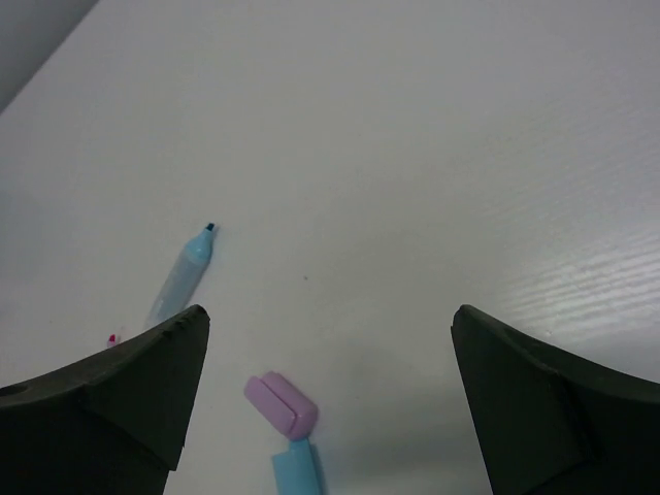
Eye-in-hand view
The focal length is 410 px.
further back: the spot at pixel (238, 38) or the spot at pixel (186, 381): the spot at pixel (238, 38)
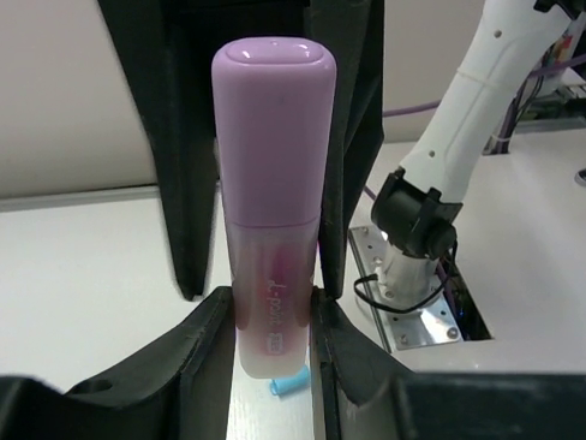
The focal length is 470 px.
further back: the spot at pixel (59, 93) or the spot at pixel (473, 101): the spot at pixel (59, 93)
